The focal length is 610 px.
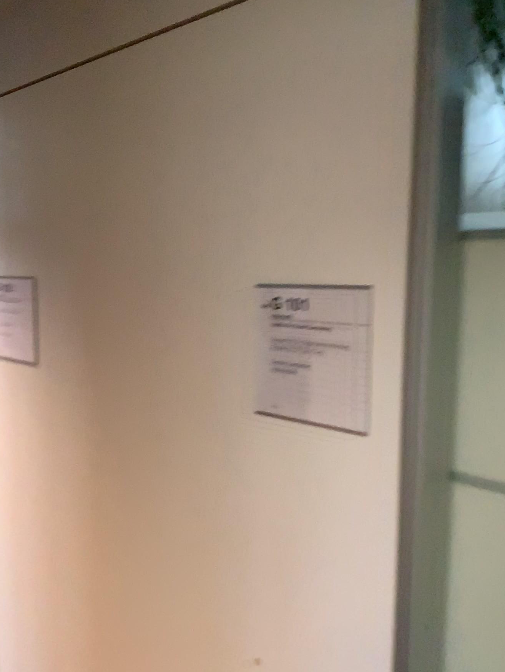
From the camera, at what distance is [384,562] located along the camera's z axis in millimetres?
872

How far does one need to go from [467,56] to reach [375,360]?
0.41 m

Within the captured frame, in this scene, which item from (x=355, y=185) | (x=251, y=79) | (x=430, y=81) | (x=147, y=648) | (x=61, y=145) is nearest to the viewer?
(x=430, y=81)

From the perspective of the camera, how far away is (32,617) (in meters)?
1.65

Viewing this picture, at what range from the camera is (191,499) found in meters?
1.14

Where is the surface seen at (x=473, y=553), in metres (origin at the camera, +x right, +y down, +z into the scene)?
(0.32, 0.32, 0.89)

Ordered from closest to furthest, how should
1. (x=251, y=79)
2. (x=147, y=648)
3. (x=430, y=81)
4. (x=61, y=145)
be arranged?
1. (x=430, y=81)
2. (x=251, y=79)
3. (x=147, y=648)
4. (x=61, y=145)

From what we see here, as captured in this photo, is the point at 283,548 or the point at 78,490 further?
the point at 78,490

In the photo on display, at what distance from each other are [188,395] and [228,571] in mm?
321

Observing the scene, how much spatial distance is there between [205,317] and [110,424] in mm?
400

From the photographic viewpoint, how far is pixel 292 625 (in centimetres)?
100

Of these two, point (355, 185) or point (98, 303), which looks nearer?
point (355, 185)

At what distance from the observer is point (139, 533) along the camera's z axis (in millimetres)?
1273

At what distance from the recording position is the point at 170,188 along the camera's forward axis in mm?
1119

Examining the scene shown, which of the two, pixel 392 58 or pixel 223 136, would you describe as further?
pixel 223 136

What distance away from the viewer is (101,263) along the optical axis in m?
1.30

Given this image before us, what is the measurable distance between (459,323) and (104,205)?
768mm

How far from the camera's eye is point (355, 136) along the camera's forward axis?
0.86 metres

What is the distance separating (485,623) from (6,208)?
1.42 metres

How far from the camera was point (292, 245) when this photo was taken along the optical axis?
0.94m

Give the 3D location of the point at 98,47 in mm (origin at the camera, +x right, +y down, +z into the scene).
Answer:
(-318, -599, 1260)

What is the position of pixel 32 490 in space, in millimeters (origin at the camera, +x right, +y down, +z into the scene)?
(-577, 407, 1599)

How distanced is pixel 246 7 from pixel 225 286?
450 millimetres
